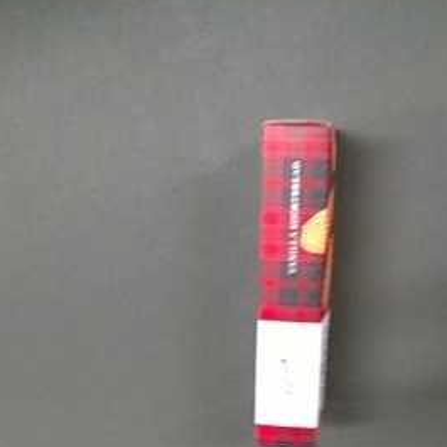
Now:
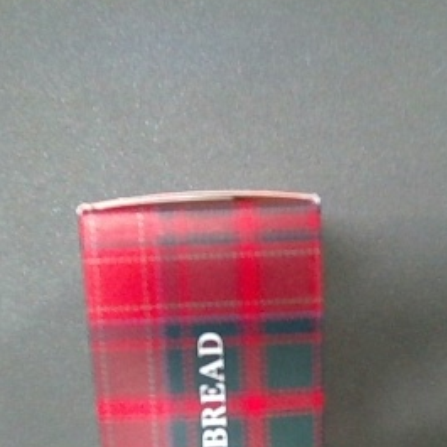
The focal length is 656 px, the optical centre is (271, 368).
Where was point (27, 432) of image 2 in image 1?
[216, 215]
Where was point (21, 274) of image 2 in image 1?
[222, 143]
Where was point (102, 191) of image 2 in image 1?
[260, 110]
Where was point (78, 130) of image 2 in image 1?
[253, 82]
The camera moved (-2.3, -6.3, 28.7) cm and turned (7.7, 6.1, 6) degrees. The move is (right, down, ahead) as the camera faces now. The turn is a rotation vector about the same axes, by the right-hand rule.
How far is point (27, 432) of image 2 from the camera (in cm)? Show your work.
Same point in image 1: (216, 215)
Lens distortion: small
Without the rotation = (216, 215) rotated by (-7.7, -6.1, -6) degrees = (136, 314)
Disparity in y = 314 - 432 = -118 px
Pixels from centre = 314 - 368 = -54 px
Depth = (focal length * move down - pixels from centre * move ahead) / disparity = (656 * (-6.3) - (-54) * 28.7) / (-118) = (-4132.8 - (-1549.8)) / (-118) = -2583 / (-118) = 21.9 cm
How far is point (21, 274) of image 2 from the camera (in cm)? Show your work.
Same point in image 1: (222, 143)
Lens distortion: small
Without the rotation = (222, 143) rotated by (-7.7, -6.1, -6) degrees = (136, 245)
Disparity in x = 136 - 21 = 115 px
Pixels from centre = 136 - 271 = -135 px
Depth = (focal length * move right - pixels from centre * move ahead) / disparity = (656 * (-2.3) - (-135) * 28.7) / 115 = (-1508.8 - (-3874.5)) / 115 = 2365.7 / 115 = 20.6 cm
